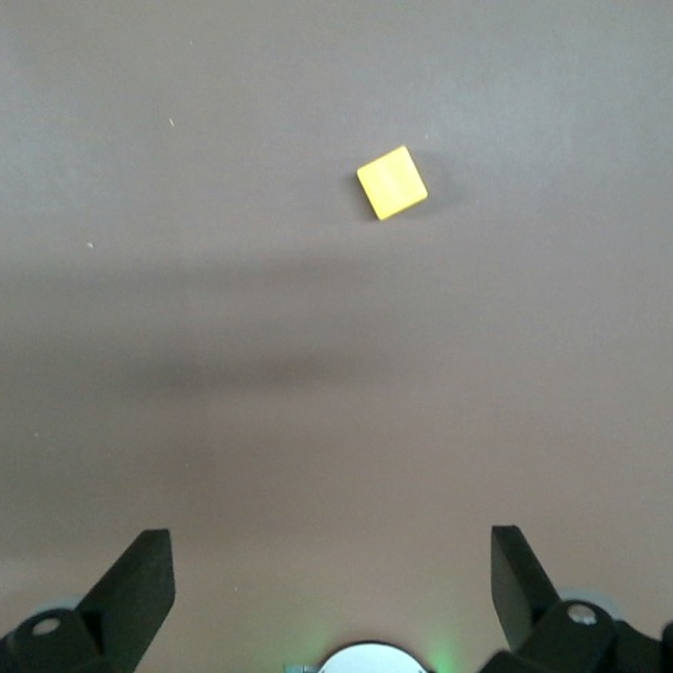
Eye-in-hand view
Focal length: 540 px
Prompt: What would you say the width of the block is? Roughly is fine.
Response: 0.05 metres wide.

